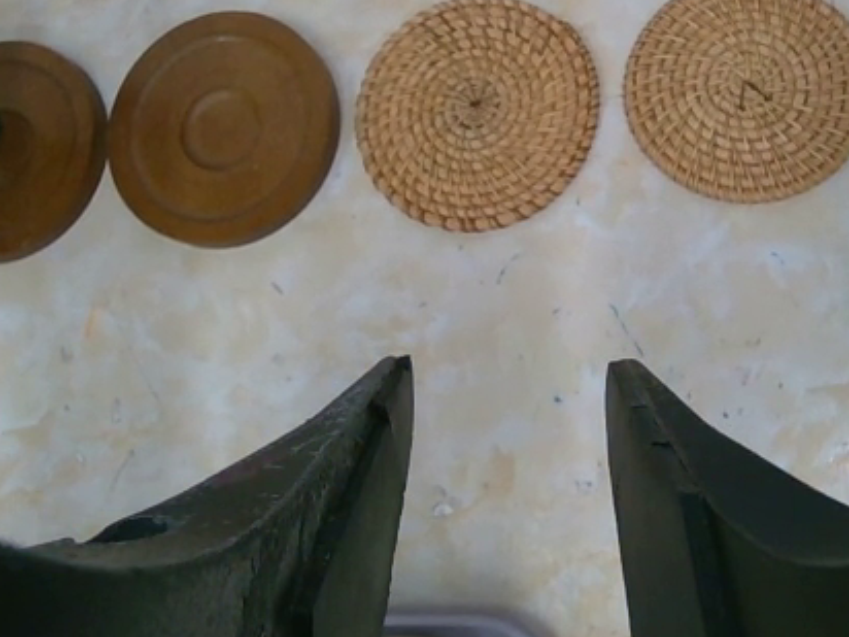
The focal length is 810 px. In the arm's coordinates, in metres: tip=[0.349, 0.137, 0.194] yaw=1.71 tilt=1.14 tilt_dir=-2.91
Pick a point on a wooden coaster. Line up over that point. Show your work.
Wooden coaster: at (225, 124)
Spot straight below the gripper: (601, 430)
Offset right in the image ≈ -0.166 m
Offset up in the image ≈ 0.135 m
Image right, in the arm's axes = (cos(yaw), sin(yaw)) = (cos(1.71), sin(1.71)) = (-0.139, 0.990)
Image up, in the arm's axes = (-sin(yaw), cos(yaw)) = (-0.990, -0.139)
Move = offset right × image right + offset up × image up = -0.166 × (-0.139, 0.990) + 0.135 × (-0.990, -0.139) = (-0.111, -0.183) m
New position = tip + move = (0.349, 0.137) + (-0.111, -0.183) = (0.238, -0.046) m
Length of the move = √((-0.111)² + (-0.183)²) = 0.214 m
Lined up before the move (within 0.02 m)? 0.214 ≥ 0.02, so no
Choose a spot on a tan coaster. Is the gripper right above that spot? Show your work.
Tan coaster: at (746, 73)
Spot straight below the gripper: (601, 430)
Offset right in the image ≈ 0.063 m
Offset up in the image ≈ 0.143 m
Image right, in the arm's axes = (cos(yaw), sin(yaw)) = (cos(1.71), sin(1.71)) = (-0.139, 0.990)
Image up, in the arm's axes = (-sin(yaw), cos(yaw)) = (-0.990, -0.139)
Move = offset right × image right + offset up × image up = 0.063 × (-0.139, 0.990) + 0.143 × (-0.990, -0.139) = (-0.150, 0.042) m
New position = tip + move = (0.349, 0.137) + (-0.150, 0.042) = (0.199, 0.179) m
Length of the move = √((-0.150)² + 0.042²) = 0.156 m
Lined up (within 0.02 m)? 0.156 ≥ 0.02, so no
